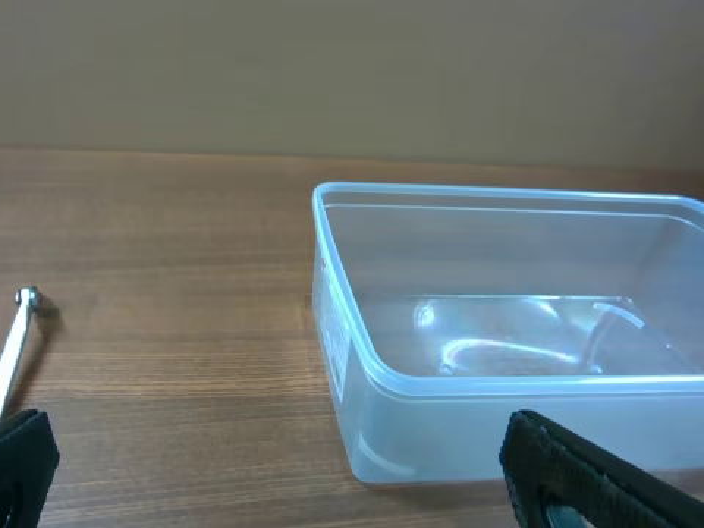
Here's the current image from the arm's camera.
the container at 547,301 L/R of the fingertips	right
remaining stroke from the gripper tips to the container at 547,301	27.9cm
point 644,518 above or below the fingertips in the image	below
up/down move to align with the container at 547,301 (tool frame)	13.3cm down
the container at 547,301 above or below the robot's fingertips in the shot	above
